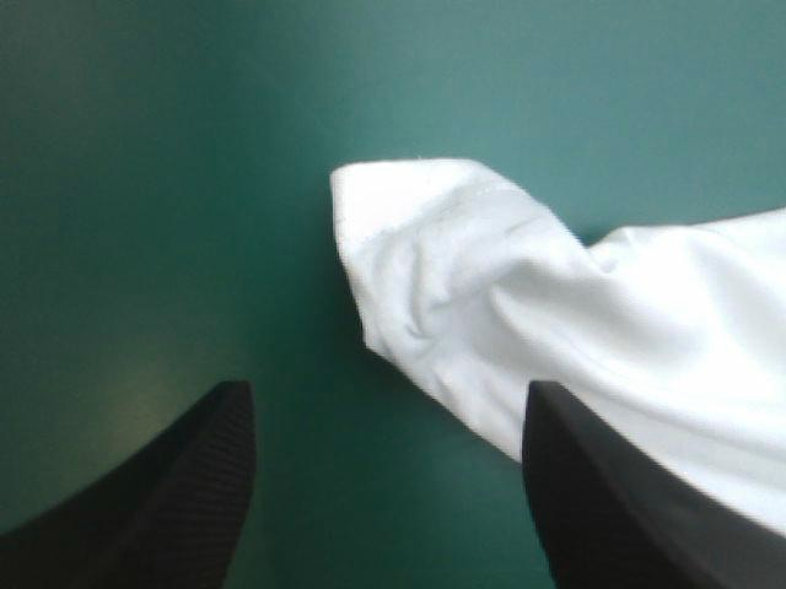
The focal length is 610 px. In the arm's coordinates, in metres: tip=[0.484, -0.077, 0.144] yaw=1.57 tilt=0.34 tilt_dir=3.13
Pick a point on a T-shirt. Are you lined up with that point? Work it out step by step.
T-shirt: pixel (490, 281)
Going straight down, the gripper lands at: (392, 364)
Error right in the image ≈ 0.029 m
Error up in the image ≈ 0.025 m
Image right, in the arm's axes = (cos(yaw), sin(yaw)) = (cos(1.57), sin(1.57)) = (0.001, 1.000)
Image up, in the arm's axes = (-sin(yaw), cos(yaw)) = (-1.000, 0.001)
Move = error right × image right + error up × image up = 0.029 × (0.001, 1.000) + 0.025 × (-1.000, 0.001) = (-0.025, 0.029) m
New position = tip + move = (0.484, -0.077) + (-0.025, 0.029) = (0.459, -0.048) m
Length of the move = √((-0.025)² + 0.029²) = 0.038 m
Lined up (within 0.02 m)? 0.038 ≥ 0.02, so no
